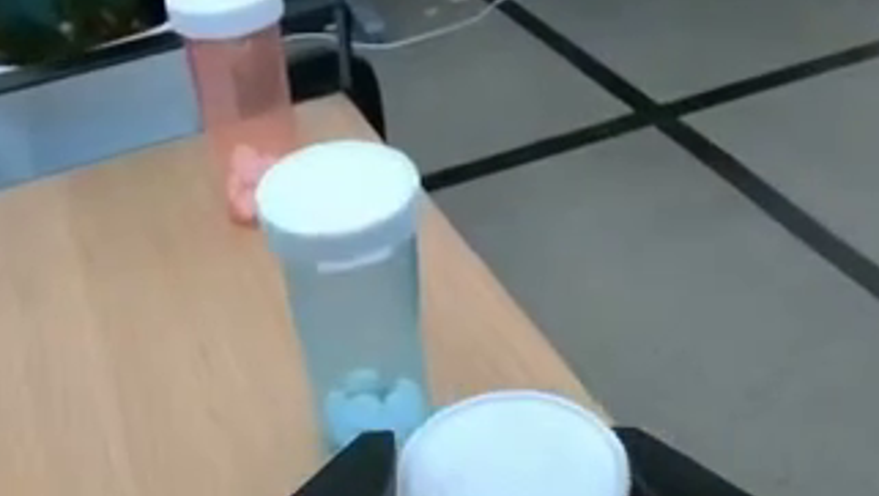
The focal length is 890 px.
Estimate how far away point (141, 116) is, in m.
0.361
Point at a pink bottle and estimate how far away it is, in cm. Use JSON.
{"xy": [225, 4], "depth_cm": 20.3}
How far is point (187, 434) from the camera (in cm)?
18.7
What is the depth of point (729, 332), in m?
1.573
